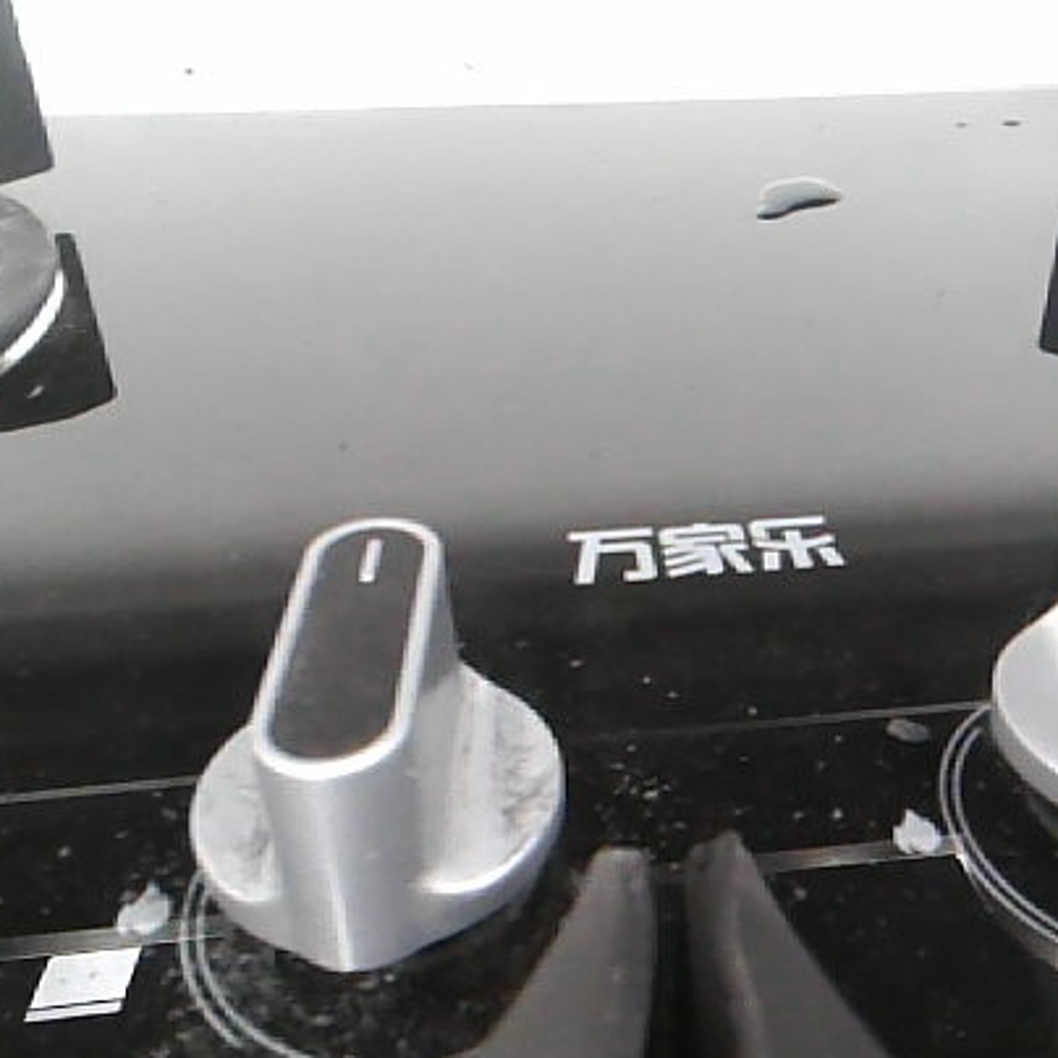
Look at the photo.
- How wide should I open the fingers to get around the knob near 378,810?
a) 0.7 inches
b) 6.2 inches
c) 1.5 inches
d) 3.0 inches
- c
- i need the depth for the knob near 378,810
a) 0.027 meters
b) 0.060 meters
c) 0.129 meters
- c
